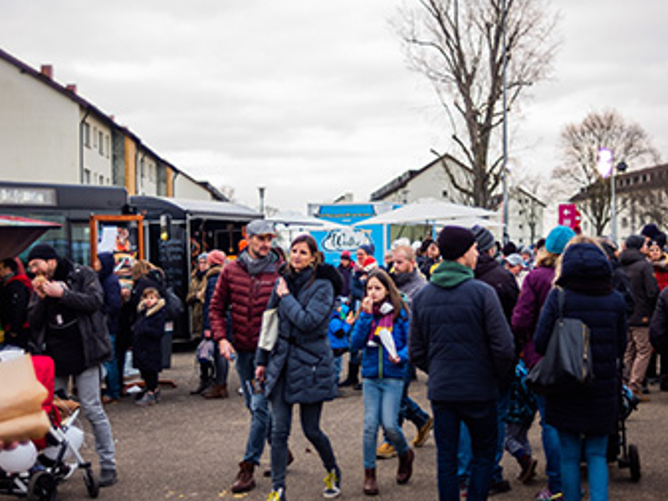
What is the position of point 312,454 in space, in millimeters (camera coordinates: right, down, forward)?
(-207, 1954, 9398)

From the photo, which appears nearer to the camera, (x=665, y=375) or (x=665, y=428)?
(x=665, y=428)

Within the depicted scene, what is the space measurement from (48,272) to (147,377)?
14.7 feet

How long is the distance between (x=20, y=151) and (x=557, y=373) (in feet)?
161

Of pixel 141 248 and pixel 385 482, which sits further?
pixel 141 248

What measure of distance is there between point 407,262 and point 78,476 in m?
3.57

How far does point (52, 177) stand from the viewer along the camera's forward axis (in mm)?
52511

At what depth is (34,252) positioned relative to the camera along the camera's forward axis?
9.03 m

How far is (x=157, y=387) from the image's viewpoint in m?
13.4

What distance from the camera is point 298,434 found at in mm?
10372

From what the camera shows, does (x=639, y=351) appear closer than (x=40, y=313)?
No

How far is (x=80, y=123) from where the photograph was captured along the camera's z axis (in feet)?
172

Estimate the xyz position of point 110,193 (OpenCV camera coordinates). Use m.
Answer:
(-4.10, -1.05, 18.12)

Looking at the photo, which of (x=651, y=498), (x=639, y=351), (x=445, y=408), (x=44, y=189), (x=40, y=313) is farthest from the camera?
(x=44, y=189)

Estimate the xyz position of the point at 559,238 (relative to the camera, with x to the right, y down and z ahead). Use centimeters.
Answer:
(179, -9, 774)

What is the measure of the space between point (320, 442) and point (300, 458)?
1791 mm

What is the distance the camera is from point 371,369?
7.95 metres

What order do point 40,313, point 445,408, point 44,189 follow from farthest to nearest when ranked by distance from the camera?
point 44,189 > point 40,313 > point 445,408

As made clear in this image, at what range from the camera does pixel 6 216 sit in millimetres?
15981

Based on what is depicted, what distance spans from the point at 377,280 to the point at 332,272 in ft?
1.55

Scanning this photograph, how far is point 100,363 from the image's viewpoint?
28.1ft

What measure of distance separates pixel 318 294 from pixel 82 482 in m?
2.96

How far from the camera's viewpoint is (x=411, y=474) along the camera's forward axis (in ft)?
27.2
